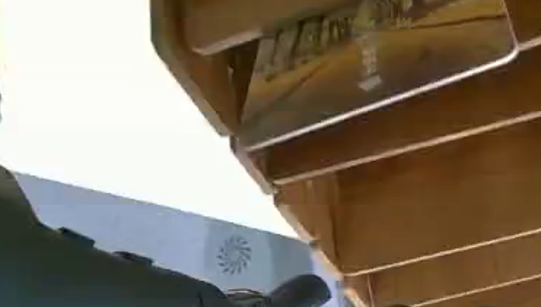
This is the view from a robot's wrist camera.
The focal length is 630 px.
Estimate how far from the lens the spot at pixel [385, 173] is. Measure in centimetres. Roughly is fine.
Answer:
The camera is 23 centimetres from the spot at pixel [385, 173].
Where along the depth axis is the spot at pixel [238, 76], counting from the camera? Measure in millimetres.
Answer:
Depth: 179 millimetres.
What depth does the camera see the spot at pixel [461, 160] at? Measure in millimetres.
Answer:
Looks like 218 millimetres.
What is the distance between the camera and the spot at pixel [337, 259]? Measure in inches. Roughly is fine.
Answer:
About 9 inches.
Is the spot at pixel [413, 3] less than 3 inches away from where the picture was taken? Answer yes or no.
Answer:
No.
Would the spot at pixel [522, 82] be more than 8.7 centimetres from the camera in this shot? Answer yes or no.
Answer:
Yes.
